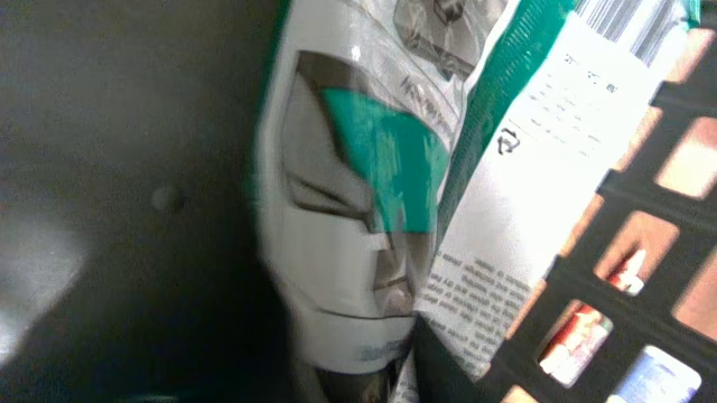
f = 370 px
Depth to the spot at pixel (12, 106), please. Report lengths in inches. It's 3.1 inches away.
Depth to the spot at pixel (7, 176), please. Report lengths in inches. It's 3.3 inches away.
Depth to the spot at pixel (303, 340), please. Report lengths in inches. It's 3.0 inches away.
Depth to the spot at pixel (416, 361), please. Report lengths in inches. It's 3.1 inches away.
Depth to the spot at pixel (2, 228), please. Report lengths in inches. It's 3.3 inches away.
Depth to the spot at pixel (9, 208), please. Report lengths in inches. It's 3.3 inches away.
